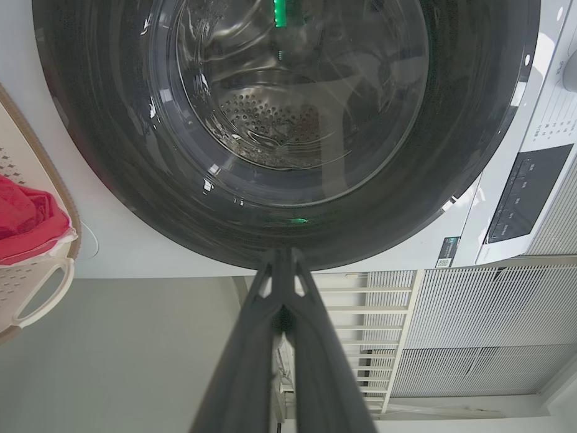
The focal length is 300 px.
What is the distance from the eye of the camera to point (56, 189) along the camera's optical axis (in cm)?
42.5

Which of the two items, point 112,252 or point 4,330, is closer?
point 4,330

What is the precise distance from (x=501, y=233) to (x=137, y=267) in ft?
1.87

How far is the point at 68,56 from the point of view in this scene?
1.012 ft

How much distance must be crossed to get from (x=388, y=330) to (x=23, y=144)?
1.85 m

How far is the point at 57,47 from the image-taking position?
0.30 meters

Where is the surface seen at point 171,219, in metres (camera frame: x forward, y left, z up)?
(0.428, 0.167, -0.004)

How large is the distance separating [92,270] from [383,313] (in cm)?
154.4

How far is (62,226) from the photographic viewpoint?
418mm

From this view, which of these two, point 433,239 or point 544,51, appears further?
point 433,239

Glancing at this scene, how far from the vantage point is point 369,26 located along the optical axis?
338mm

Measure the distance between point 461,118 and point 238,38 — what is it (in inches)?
10.67

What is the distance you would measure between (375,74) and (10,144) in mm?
481

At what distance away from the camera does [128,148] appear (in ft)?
1.23

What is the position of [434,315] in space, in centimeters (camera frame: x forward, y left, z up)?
(174.1, -85.1, -57.6)

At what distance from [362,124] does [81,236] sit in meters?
0.46

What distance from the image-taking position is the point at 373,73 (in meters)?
0.37

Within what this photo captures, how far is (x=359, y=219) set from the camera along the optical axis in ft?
1.42

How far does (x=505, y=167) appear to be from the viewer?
380 millimetres

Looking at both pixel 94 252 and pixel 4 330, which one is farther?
pixel 94 252

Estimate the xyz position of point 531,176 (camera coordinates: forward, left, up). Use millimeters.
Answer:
(384, -311, 51)
